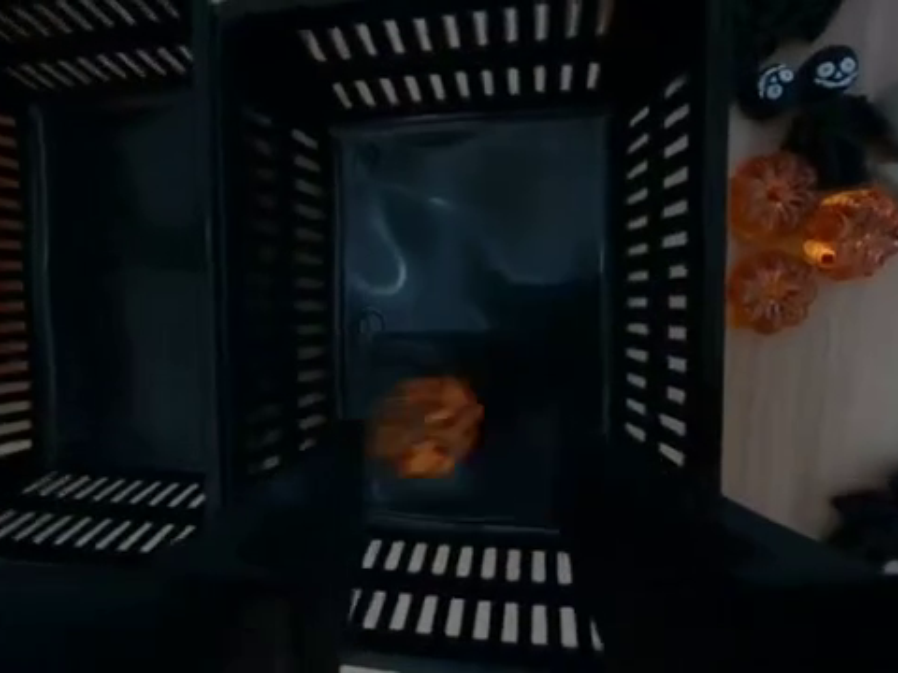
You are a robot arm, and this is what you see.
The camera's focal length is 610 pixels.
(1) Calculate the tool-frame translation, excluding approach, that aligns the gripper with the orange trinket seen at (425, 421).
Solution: left by 0.003 m; down by 0.028 m
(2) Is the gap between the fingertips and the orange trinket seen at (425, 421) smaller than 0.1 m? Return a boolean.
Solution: true
